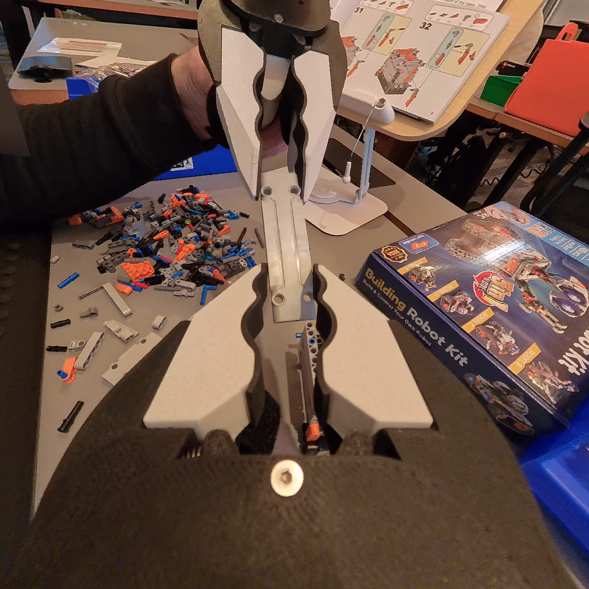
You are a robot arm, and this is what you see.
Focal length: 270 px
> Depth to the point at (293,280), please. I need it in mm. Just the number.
145
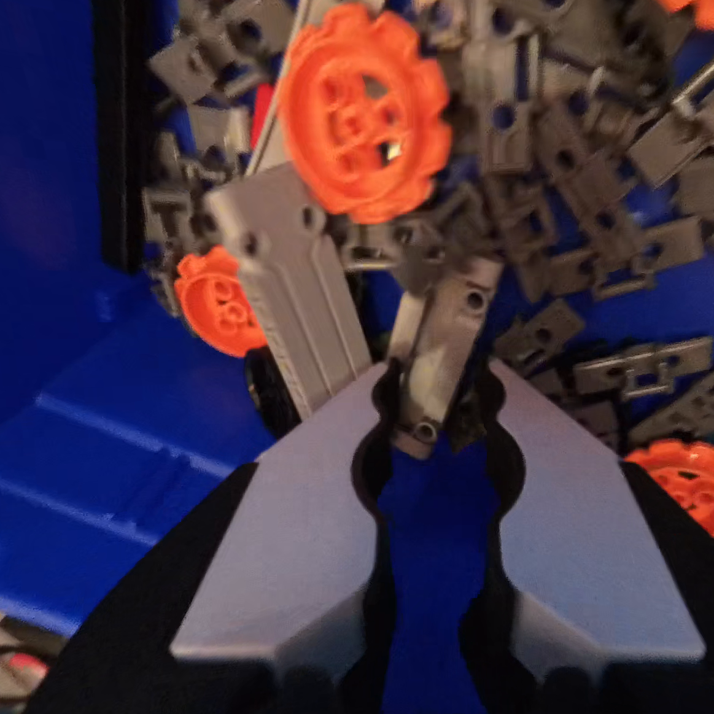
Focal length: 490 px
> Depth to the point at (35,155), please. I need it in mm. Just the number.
132
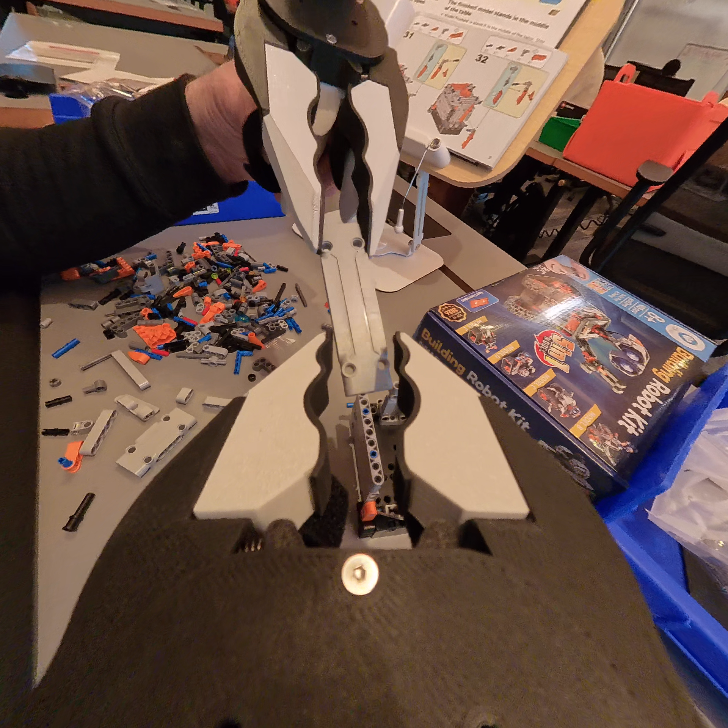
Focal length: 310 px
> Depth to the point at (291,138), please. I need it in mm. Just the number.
144
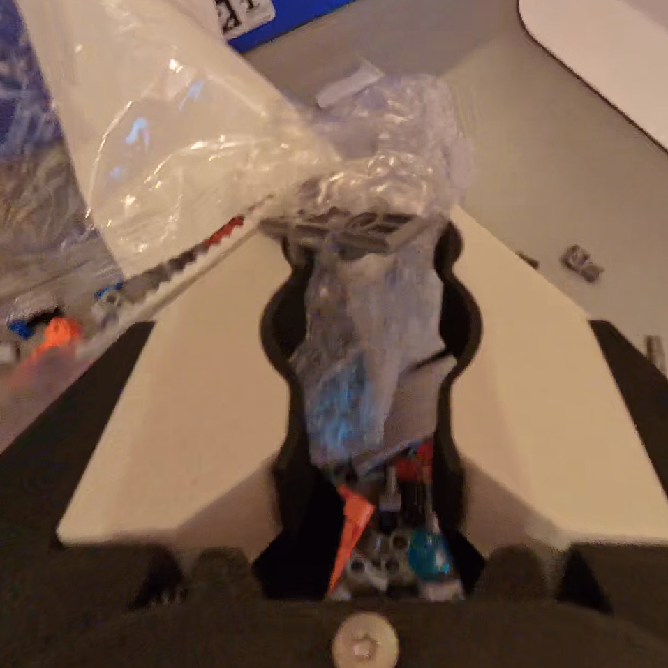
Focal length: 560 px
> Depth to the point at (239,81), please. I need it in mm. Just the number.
130
